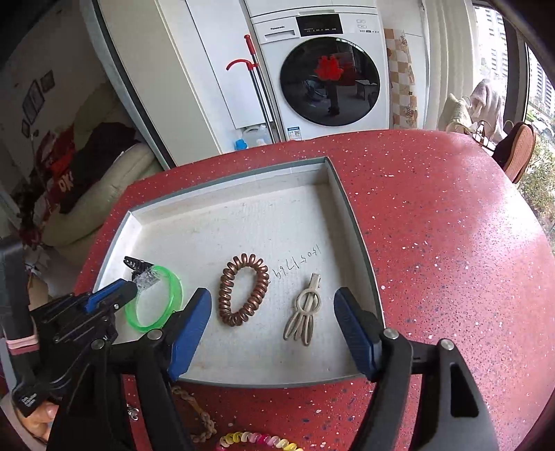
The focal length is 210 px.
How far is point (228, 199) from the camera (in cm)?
26.2
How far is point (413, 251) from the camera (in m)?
0.165
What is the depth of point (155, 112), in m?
0.719
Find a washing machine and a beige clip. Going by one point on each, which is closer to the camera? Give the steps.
Washing machine: pixel (326, 80), depth: about 79.8 cm
Beige clip: pixel (305, 312), depth: about 15.2 cm
Comparison: 15.2 < 79.8
Closer to the camera: beige clip
